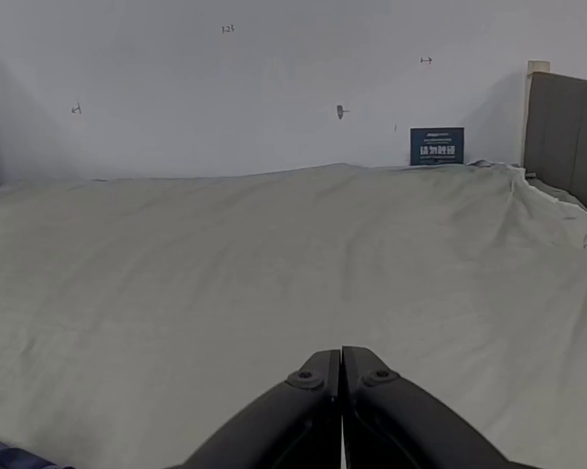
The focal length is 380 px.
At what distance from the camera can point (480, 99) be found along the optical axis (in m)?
1.045

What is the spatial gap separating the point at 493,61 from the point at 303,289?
94.2 cm

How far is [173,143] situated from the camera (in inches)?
49.45

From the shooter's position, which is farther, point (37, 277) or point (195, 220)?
point (195, 220)

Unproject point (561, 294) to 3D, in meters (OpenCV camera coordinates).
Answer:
(0.402, 0.104, 0.476)

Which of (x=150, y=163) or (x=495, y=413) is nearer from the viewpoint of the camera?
(x=495, y=413)

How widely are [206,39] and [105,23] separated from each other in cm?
39.6

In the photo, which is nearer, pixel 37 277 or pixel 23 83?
pixel 37 277

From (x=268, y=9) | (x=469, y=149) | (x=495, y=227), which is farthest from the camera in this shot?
(x=469, y=149)

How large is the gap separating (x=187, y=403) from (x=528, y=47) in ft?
4.200

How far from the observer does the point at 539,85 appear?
2.774 feet

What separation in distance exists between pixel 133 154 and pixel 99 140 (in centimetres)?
15.9

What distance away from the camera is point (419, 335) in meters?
0.484

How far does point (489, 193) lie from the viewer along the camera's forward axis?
832mm

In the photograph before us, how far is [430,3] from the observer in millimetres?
933

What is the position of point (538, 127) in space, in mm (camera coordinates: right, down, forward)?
(672, -286, 865)

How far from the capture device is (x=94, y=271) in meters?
0.702

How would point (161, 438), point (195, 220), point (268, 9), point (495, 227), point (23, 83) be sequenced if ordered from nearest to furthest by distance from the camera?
point (161, 438) < point (495, 227) < point (195, 220) < point (268, 9) < point (23, 83)

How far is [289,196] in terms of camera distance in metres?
0.976

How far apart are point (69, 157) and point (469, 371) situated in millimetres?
1523

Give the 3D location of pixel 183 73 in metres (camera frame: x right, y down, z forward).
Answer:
(-0.375, -0.515, 1.140)

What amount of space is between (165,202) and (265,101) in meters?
0.443

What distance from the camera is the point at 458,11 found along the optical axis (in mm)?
929
